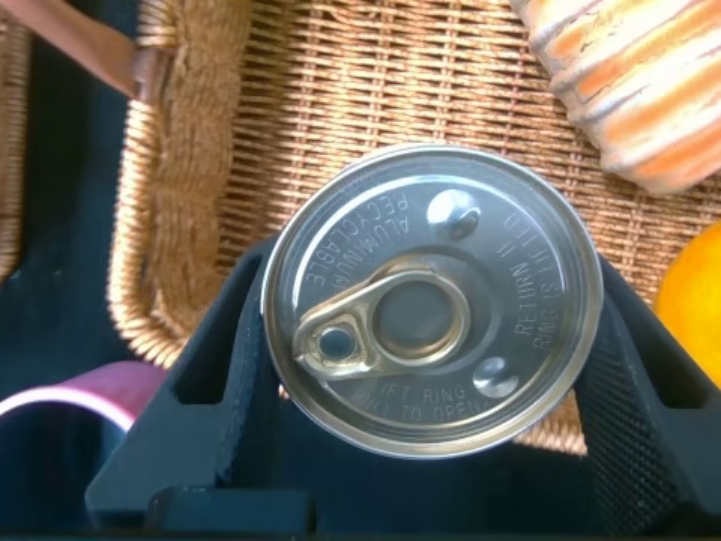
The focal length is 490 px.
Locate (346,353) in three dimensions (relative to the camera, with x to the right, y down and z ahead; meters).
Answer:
(-0.003, 0.017, 0.102)

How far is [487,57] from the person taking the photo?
0.203m

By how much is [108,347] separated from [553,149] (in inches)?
8.71

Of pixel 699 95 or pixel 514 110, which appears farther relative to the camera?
pixel 514 110

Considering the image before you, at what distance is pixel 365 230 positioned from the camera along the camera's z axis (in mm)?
98

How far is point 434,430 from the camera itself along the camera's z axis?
0.339 feet

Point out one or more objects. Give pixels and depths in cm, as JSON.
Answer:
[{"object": "round metal can", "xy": [430, 298], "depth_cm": 10.0}]

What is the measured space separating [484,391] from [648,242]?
0.141 meters

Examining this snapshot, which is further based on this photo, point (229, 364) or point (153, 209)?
point (153, 209)

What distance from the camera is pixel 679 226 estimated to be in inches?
7.76

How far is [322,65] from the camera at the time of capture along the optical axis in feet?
0.695

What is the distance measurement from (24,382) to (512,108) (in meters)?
0.262

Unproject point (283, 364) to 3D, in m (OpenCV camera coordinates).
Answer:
(-0.016, 0.020, 0.103)

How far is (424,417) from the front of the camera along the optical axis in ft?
0.339

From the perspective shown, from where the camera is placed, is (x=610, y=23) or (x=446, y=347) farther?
(x=610, y=23)

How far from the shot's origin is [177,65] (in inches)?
6.49

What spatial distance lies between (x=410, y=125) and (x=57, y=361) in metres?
0.200

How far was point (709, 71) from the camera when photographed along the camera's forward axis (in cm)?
15.3
